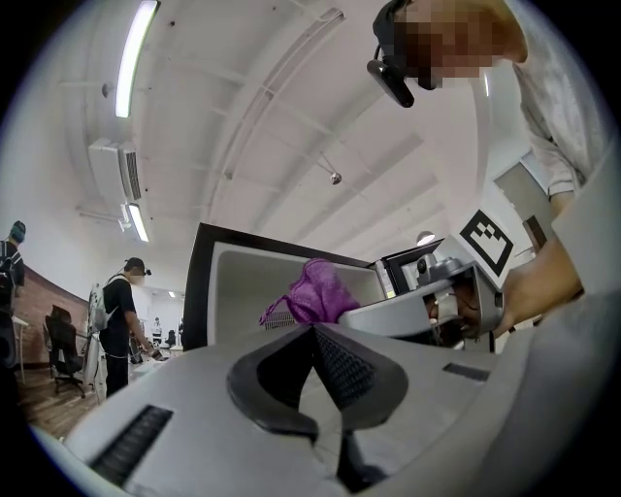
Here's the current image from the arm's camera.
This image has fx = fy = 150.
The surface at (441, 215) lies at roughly 386 cm from the camera.
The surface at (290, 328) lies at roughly 10 cm from the camera.
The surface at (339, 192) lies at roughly 333 cm from the camera.
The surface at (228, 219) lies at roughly 353 cm from the camera.
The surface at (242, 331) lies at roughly 30 cm from the camera.
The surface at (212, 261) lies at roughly 16 cm from the camera.
